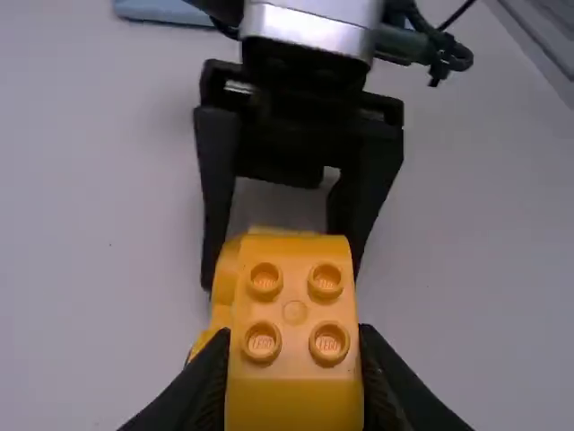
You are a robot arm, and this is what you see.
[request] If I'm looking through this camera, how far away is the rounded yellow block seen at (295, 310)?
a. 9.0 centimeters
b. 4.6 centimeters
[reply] a.
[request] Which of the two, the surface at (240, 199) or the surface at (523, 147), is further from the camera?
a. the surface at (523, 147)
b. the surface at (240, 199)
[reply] a.
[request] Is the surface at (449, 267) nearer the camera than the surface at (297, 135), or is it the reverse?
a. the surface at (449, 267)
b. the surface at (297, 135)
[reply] b.
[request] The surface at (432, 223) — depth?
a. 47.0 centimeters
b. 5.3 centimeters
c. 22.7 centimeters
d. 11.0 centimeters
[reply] c.
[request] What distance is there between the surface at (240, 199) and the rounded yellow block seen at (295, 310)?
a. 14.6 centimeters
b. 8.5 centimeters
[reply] a.
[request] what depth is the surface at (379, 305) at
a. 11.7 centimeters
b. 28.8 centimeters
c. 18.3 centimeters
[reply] c.
